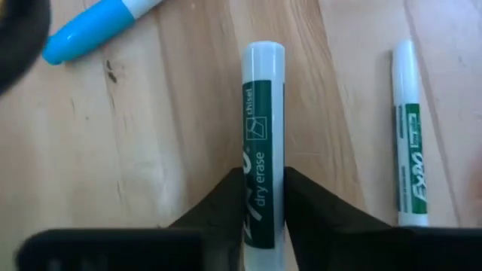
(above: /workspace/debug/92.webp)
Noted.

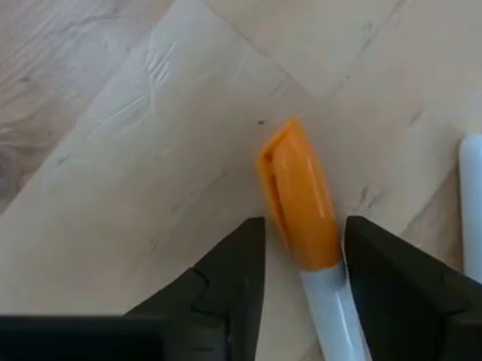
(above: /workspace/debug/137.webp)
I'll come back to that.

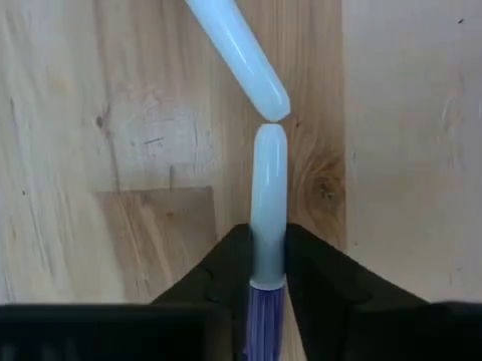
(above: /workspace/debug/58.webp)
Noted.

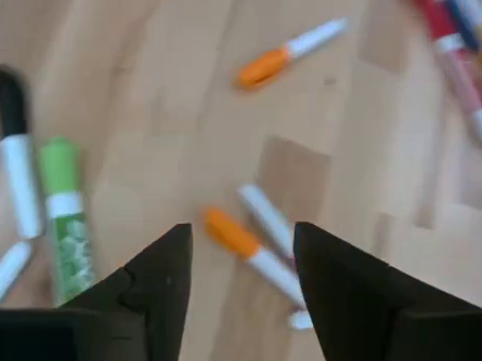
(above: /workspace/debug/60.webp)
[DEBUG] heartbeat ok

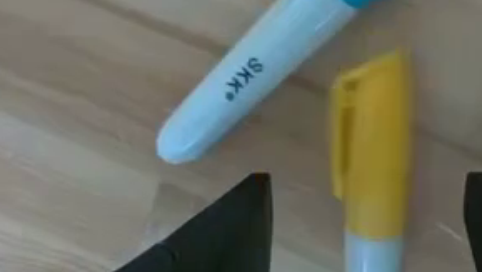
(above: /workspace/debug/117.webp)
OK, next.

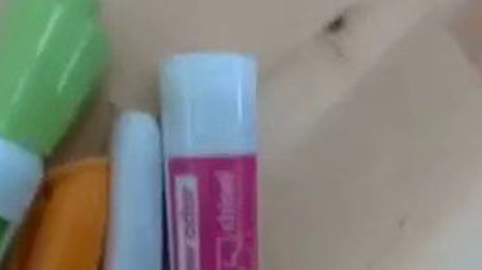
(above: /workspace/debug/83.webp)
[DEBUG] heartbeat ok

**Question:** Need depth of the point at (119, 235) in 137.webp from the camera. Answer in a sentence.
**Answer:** Relative to the camera, the point at (119, 235) in 137.webp sits at a depth of 9.4cm.

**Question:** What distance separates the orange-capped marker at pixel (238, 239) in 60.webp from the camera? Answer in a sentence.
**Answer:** The orange-capped marker at pixel (238, 239) in 60.webp sits 19.5cm from the camera.

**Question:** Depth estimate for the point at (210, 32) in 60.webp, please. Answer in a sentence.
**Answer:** From where the picture was taken, the point at (210, 32) in 60.webp is about 21.4cm away.

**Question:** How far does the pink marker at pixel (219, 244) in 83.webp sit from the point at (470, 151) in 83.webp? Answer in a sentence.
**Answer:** The Euclidean distance from the point at (470, 151) in 83.webp to the pink marker at pixel (219, 244) in 83.webp measures 7.5cm.

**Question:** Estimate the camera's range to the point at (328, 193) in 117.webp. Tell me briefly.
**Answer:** The point at (328, 193) in 117.webp is at a depth of 12.1cm.

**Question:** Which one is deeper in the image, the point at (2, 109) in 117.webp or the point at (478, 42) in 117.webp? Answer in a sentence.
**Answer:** Between the point at (478, 42) in 117.webp and the point at (2, 109) in 117.webp, the one lying at greater depth is the point at (2, 109) in 117.webp.

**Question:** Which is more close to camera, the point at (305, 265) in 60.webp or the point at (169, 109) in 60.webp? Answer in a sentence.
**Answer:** The point at (305, 265) in 60.webp and the point at (169, 109) in 60.webp differ in depth, and the closer of them is the point at (305, 265) in 60.webp.

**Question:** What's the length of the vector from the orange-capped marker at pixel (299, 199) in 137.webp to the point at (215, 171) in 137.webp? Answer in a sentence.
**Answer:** The point at (215, 171) in 137.webp lies at a distance from the orange-capped marker at pixel (299, 199) in 137.webp of about 2.0cm.

